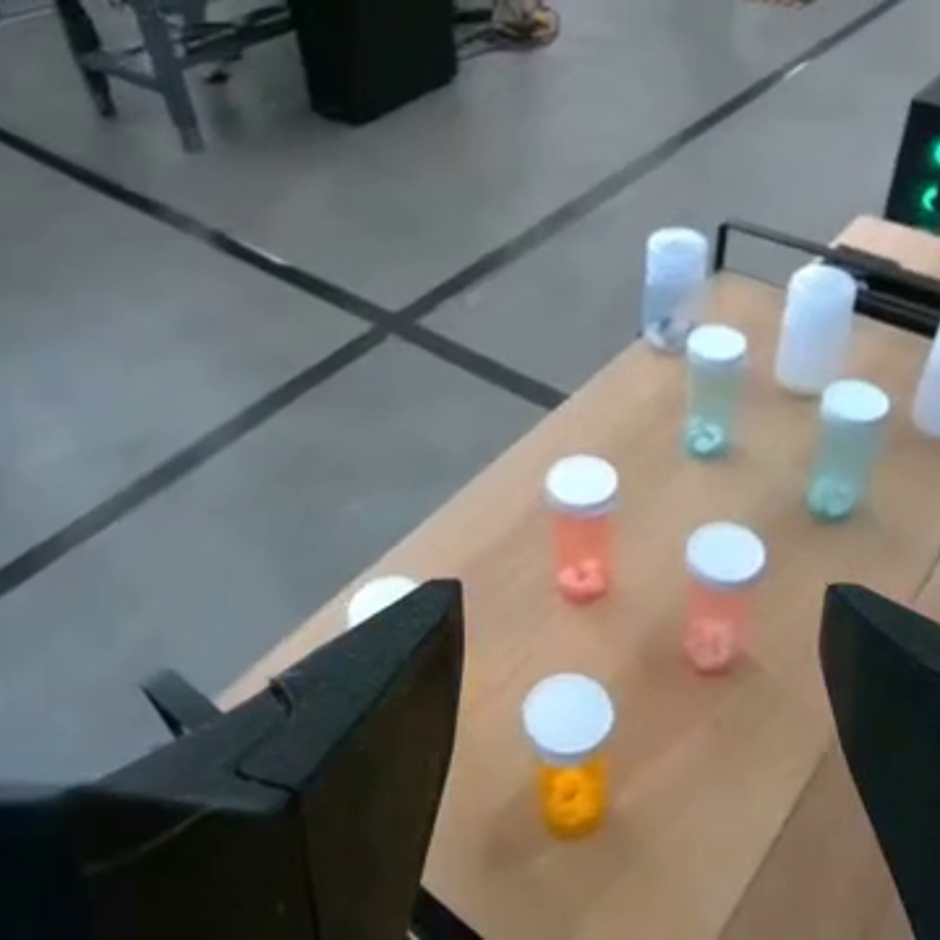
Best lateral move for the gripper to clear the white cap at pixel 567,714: right.
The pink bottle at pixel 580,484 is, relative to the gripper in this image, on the left.
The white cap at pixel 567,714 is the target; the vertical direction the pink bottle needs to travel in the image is down.
